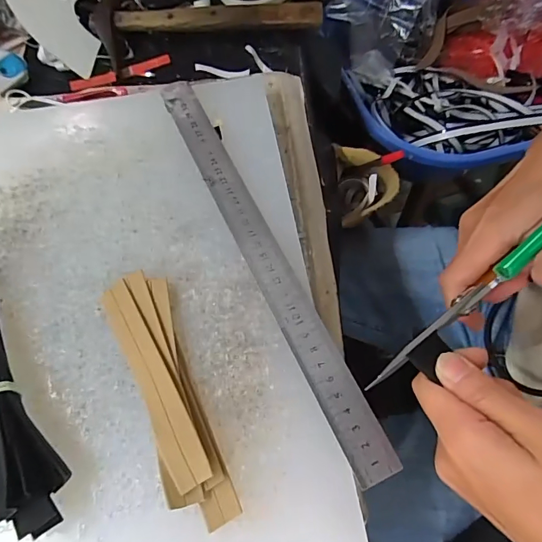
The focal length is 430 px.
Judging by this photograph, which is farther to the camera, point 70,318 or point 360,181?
point 360,181

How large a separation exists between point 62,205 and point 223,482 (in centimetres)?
22.3

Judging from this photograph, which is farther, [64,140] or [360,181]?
[360,181]

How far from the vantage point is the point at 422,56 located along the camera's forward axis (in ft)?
2.257

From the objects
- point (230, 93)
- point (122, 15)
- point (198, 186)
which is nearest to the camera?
point (198, 186)

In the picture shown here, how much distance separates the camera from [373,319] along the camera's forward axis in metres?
0.461

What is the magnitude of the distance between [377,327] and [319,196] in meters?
0.187

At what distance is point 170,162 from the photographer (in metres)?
0.326

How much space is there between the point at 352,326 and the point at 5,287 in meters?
0.339

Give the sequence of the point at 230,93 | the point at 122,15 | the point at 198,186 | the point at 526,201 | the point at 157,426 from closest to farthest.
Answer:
the point at 157,426 → the point at 526,201 → the point at 198,186 → the point at 230,93 → the point at 122,15

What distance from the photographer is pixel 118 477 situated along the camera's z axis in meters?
0.235

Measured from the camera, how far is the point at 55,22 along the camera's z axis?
437 mm

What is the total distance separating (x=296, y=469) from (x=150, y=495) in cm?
8.0

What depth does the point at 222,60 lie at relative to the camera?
44.0 cm

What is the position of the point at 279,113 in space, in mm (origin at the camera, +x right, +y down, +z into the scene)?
(7, -138, 372)

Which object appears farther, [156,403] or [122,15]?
[122,15]

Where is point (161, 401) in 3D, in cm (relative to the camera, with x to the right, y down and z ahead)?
(-6.0, 7.2, 23.4)

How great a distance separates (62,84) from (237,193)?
25.8 centimetres

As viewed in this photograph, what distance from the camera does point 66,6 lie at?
0.449 metres

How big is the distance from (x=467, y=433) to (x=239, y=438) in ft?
0.389

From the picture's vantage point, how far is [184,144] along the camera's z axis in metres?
0.330

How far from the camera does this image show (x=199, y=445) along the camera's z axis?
0.226 m

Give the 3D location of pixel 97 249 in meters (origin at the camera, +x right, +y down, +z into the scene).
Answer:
(-0.120, -0.015, 0.296)
